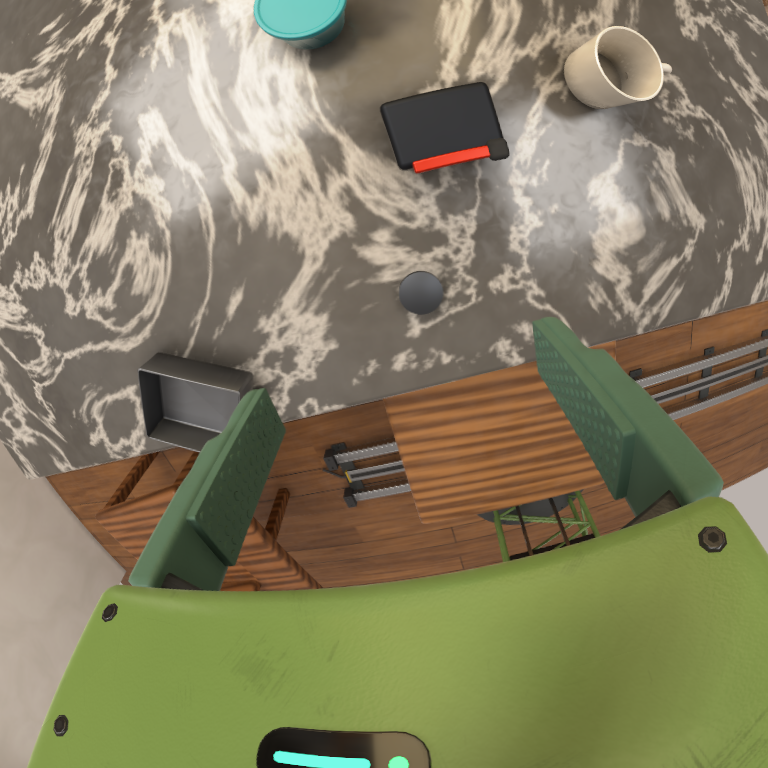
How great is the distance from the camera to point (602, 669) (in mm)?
27

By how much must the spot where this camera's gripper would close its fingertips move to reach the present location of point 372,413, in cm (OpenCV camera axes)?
(-5.0, 11.3, 131.4)

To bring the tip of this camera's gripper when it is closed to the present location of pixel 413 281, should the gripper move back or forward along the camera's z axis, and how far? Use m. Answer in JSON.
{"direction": "forward", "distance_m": 0.322}

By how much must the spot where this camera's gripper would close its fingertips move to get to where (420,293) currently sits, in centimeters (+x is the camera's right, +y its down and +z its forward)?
(3.9, -11.1, 32.8)

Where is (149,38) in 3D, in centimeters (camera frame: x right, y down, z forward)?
(-31.9, -46.9, 30.7)

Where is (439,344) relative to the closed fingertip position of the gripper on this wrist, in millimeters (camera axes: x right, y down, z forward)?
(69, -52, 374)

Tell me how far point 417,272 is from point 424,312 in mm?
53

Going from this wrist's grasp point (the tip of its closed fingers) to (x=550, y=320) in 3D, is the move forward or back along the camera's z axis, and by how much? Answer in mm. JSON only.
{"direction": "back", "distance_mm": 19}

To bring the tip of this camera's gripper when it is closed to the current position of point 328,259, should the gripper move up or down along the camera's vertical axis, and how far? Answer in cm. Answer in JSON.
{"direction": "up", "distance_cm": 15.5}

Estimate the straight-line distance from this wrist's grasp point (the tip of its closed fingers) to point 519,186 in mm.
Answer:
393

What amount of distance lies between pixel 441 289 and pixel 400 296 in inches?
2.06

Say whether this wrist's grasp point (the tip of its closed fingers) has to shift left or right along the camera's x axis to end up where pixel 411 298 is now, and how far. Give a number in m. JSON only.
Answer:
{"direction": "right", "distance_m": 0.028}

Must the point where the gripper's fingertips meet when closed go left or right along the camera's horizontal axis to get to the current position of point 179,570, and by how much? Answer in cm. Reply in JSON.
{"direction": "left", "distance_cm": 5.8}

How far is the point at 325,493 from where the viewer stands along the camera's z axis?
1.677 meters

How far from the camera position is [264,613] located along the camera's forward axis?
0.150ft

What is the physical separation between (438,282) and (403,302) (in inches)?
2.01

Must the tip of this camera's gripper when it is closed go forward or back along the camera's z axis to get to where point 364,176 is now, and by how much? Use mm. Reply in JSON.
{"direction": "forward", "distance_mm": 271}

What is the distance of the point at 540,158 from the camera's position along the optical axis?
1.290 ft

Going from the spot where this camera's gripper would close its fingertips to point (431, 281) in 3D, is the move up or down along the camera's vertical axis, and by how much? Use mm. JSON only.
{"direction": "up", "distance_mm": 125}

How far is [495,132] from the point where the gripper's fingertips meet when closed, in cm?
34.1
